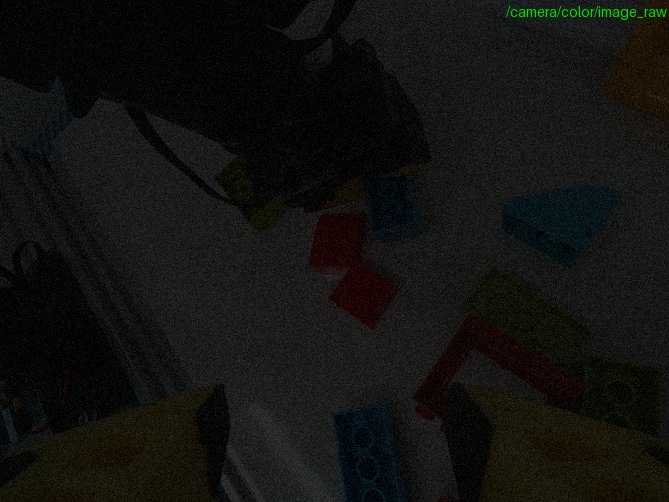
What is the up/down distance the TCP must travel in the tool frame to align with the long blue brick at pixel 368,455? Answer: Nudge it 131 mm down.
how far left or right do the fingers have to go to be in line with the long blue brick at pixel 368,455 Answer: For the long blue brick at pixel 368,455: 20 mm to the right.
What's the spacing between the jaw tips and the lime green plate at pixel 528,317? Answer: 185 mm in a straight line.
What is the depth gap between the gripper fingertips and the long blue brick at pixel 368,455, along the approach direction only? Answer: 88 mm more.
